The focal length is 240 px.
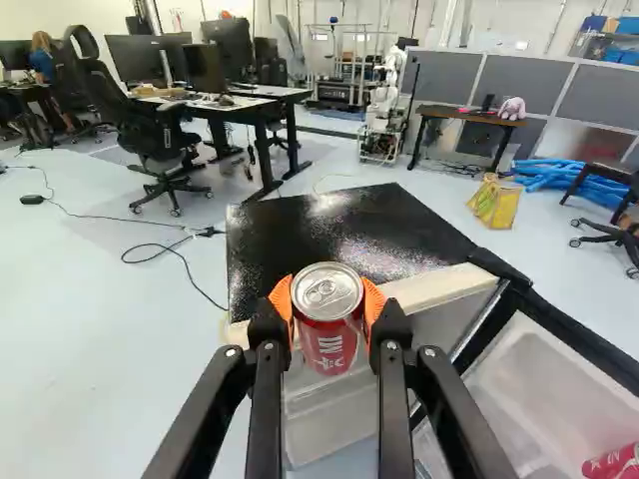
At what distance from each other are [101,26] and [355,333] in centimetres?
638.3

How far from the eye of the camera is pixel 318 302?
0.583ft

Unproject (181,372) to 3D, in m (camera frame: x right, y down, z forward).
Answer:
(-0.631, 0.532, 1.010)

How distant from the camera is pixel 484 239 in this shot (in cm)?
186.4

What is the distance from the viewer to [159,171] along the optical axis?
1959 mm

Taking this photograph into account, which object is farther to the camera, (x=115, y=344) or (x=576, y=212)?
(x=576, y=212)

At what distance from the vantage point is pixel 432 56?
2.685 m

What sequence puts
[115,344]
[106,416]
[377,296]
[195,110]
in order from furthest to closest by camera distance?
[195,110] → [115,344] → [106,416] → [377,296]

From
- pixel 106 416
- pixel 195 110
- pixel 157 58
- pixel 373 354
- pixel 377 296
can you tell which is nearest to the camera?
pixel 373 354

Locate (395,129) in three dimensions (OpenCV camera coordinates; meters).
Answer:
(0.799, -1.424, 2.844)

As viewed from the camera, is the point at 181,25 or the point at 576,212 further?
the point at 181,25

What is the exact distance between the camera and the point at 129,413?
2.889ft

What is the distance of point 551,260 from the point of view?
5.539ft

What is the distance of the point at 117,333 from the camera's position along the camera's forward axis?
44.81 inches

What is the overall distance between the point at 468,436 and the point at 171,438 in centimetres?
10.8

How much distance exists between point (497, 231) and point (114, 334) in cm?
264.0

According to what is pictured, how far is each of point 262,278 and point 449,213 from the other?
85.96 inches

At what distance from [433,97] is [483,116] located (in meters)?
0.737

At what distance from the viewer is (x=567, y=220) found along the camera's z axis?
215.0cm

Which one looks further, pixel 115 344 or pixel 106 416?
pixel 115 344

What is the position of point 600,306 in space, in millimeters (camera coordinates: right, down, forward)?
(1623, 350, 1373)

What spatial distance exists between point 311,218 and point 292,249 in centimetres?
11.4

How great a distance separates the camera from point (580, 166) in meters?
2.557
